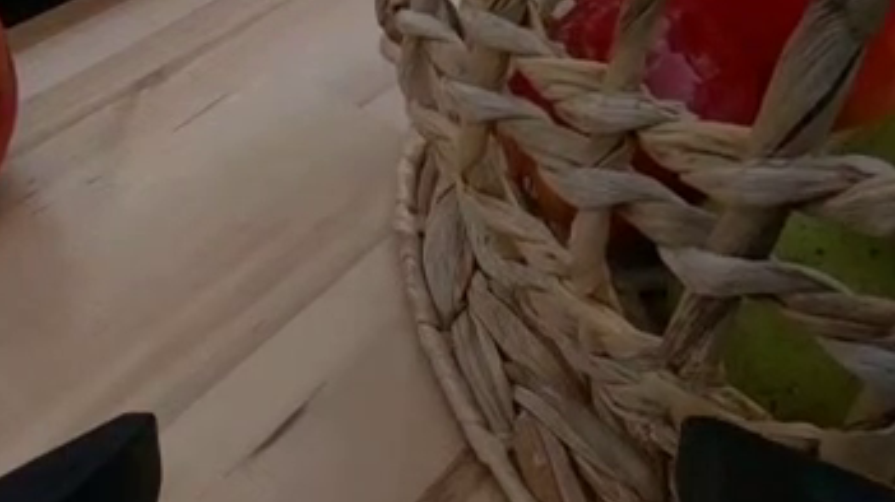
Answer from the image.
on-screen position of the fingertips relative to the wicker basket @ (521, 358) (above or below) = below
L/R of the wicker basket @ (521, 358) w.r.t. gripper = right
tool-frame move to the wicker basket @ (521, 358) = right 3.0 cm, down 2.6 cm and forward 9.7 cm
